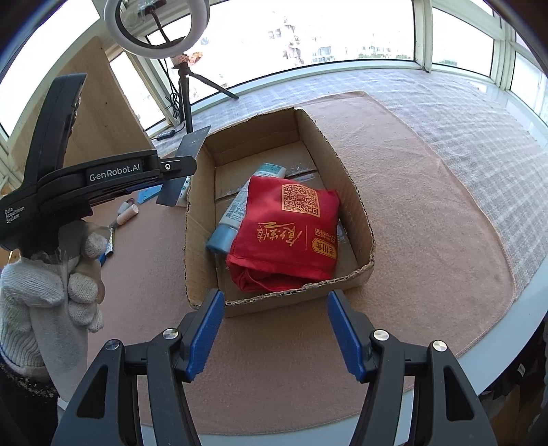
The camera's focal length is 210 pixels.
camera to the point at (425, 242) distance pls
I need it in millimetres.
The camera is 201 millimetres from the point at (425, 242).

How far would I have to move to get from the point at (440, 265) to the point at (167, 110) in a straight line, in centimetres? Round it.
Looks like 68 centimetres.

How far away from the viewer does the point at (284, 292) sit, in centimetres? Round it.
Maybe 15 centimetres.

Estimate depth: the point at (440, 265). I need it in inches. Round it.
Looks like 7 inches.

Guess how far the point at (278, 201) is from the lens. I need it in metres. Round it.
It's roughly 0.20 metres from the lens.

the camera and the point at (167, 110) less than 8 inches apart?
No

